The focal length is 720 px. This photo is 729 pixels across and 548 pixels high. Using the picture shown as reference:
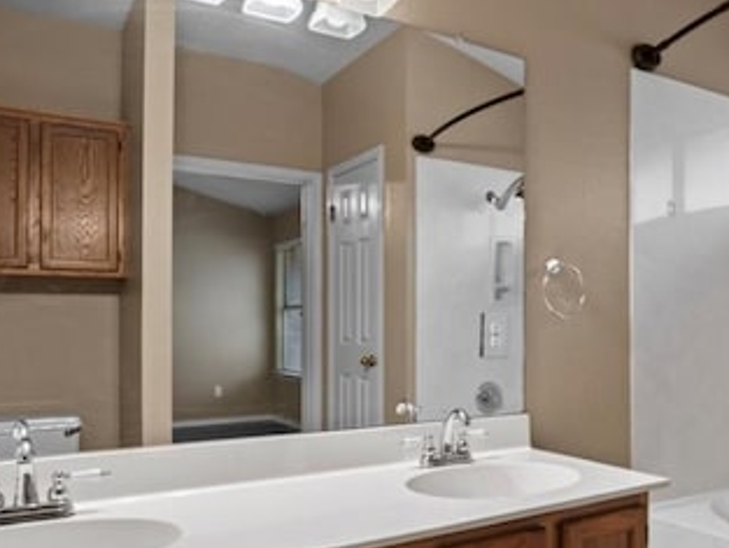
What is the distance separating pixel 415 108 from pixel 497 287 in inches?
24.5

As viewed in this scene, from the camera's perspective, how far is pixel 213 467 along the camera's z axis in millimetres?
1893

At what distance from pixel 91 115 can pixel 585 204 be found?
1578 mm

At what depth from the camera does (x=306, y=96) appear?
210 cm

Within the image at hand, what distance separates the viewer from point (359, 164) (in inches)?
84.6

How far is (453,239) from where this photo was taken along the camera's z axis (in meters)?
2.30

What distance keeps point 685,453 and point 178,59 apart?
2.29 m

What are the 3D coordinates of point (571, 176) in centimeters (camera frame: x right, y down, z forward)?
(74, -35, 250)

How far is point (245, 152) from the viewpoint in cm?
203

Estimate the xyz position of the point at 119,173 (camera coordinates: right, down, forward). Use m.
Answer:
(-0.56, -0.24, 1.87)

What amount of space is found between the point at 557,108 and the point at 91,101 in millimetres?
1465

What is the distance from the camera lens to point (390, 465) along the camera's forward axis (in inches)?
82.3

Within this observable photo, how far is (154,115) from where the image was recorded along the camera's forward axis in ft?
6.28

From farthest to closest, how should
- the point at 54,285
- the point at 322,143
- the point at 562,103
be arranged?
the point at 562,103, the point at 322,143, the point at 54,285

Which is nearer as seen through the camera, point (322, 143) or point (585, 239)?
point (322, 143)

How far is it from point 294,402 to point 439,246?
2.17 feet

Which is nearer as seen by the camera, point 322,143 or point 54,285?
point 54,285

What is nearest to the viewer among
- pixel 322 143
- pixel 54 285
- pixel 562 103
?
pixel 54 285

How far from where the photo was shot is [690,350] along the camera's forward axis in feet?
9.07

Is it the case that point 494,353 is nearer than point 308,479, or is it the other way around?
point 308,479

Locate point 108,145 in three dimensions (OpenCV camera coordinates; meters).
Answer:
(-0.59, -0.30, 1.86)

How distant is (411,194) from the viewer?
2225 millimetres

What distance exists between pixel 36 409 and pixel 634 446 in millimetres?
1967
